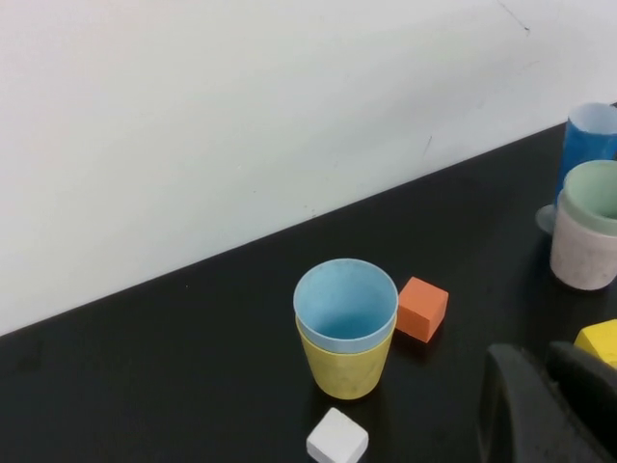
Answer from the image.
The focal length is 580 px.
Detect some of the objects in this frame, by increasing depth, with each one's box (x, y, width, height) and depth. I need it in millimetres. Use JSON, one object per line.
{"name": "white cube", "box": [307, 408, 61, 55], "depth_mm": 447}
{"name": "yellow cup", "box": [296, 317, 98, 83], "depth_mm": 458}
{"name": "light blue cup", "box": [293, 259, 105, 95], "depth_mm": 480}
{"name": "orange cube", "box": [396, 277, 52, 65], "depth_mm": 521}
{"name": "light green cup", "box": [550, 160, 67, 130], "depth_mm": 537}
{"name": "blue cup", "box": [554, 103, 63, 103], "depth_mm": 547}

